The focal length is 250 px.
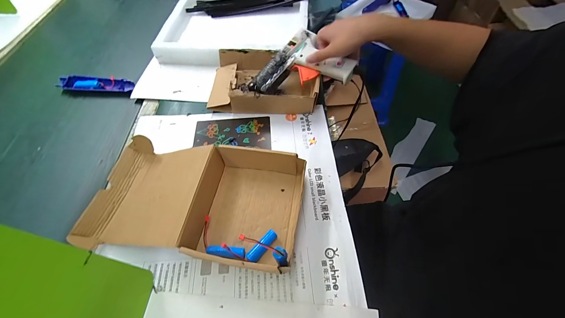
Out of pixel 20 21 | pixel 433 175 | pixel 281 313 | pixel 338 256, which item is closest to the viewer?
pixel 281 313

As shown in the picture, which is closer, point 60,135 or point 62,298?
point 60,135

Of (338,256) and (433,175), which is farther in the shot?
(433,175)

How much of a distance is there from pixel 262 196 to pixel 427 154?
1183 mm

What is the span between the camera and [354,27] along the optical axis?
39.5 centimetres

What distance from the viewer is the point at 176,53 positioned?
55.0 cm

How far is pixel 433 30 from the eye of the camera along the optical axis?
385mm

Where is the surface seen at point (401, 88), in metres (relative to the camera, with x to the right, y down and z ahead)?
(0.598, -0.356, 1.245)

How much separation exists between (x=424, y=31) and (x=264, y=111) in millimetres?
296

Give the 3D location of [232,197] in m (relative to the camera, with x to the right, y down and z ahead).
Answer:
(-0.081, 0.062, 0.400)

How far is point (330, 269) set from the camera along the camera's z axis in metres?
0.334

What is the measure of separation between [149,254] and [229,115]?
11.06 inches

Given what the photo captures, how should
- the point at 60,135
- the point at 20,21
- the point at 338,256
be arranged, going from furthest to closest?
the point at 20,21
the point at 60,135
the point at 338,256

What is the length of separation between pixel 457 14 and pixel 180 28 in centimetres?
154.4

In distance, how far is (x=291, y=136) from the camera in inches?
18.36

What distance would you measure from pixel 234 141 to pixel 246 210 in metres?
0.139

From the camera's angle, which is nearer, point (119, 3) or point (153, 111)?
point (153, 111)

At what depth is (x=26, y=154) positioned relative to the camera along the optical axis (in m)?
0.456

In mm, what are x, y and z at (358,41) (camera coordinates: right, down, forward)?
(123, -190, 402)

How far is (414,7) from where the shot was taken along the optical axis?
1002 millimetres

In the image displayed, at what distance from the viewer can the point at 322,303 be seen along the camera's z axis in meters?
0.313

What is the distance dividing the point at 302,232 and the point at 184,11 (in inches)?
25.69

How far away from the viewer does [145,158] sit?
43.3 centimetres
